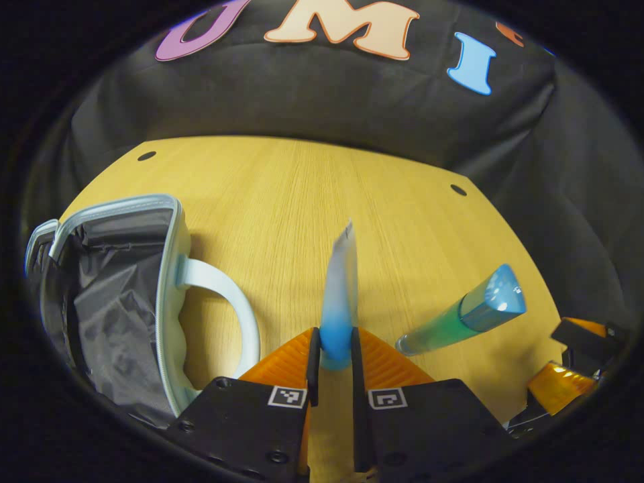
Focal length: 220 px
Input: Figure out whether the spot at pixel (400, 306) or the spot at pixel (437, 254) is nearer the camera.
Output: spot at pixel (400, 306)
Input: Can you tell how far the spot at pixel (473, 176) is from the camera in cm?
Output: 57.9
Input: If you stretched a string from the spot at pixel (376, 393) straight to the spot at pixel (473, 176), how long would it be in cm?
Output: 79.3
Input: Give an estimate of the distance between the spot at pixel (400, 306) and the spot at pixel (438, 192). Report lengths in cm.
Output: 36.9
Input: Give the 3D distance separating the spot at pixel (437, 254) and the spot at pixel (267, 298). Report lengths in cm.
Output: 25.9
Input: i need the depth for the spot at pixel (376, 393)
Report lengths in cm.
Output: 6.1
